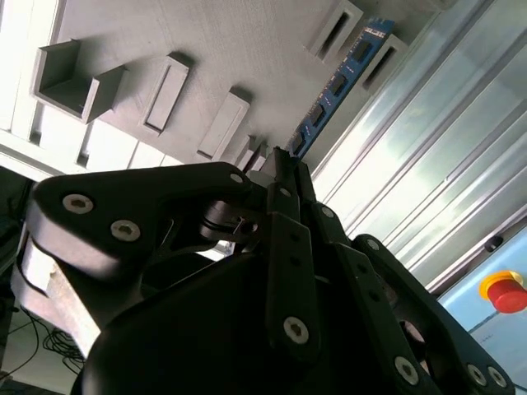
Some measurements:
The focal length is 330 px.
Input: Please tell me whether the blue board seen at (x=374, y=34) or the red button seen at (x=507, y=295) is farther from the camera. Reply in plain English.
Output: Comparing how far the blue board seen at (x=374, y=34) and the red button seen at (x=507, y=295) are from the camera, the farther is the red button.
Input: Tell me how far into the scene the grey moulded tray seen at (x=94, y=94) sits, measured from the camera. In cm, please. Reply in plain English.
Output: Relative to the camera, the grey moulded tray seen at (x=94, y=94) sits at a depth of 20.2 cm.
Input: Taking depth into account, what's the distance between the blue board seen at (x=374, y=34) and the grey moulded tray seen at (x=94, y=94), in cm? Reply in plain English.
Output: distance from the blue board seen at (x=374, y=34) to the grey moulded tray seen at (x=94, y=94) is roughly 16.5 cm
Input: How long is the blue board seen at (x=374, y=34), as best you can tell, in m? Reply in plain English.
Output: From one end to the other, the blue board seen at (x=374, y=34) is roughly 0.075 m.
